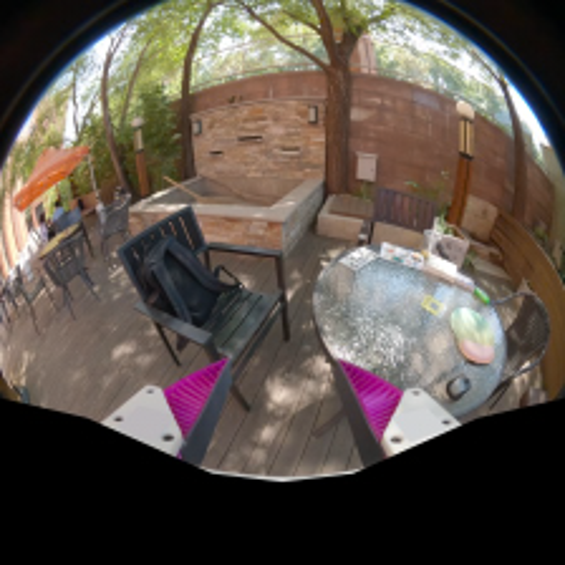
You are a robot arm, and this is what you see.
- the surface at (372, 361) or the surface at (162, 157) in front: the surface at (372, 361)
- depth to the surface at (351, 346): 528 mm
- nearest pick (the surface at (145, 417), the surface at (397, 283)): the surface at (145, 417)
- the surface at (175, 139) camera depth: 3121 mm
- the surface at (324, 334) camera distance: 564 mm
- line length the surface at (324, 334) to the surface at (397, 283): 365 mm
